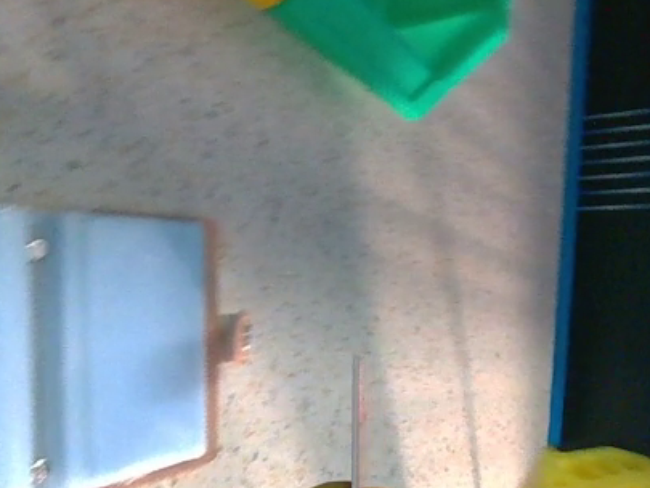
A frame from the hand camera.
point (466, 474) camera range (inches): 18.4
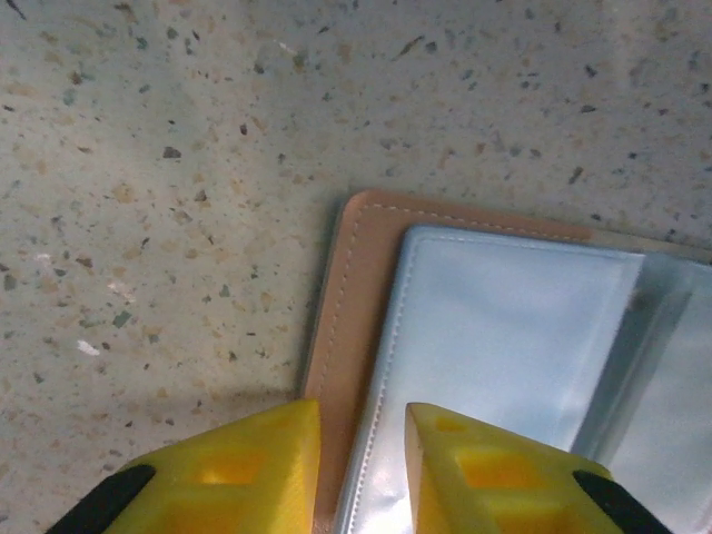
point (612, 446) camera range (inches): 4.7
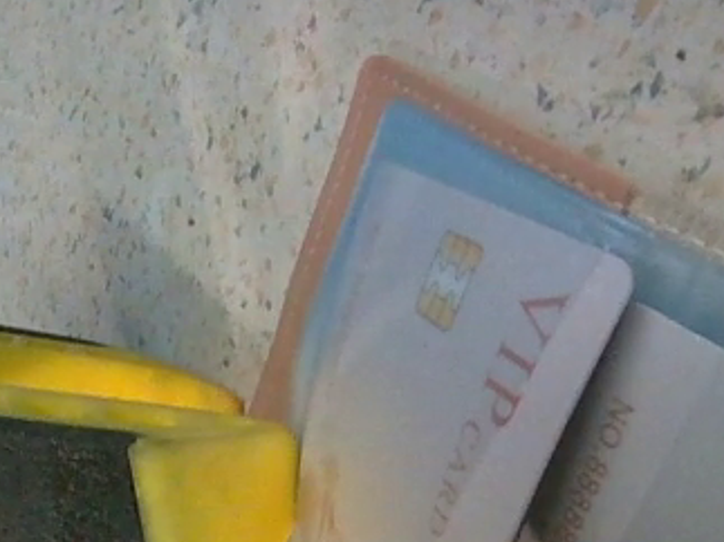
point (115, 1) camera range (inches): 9.2
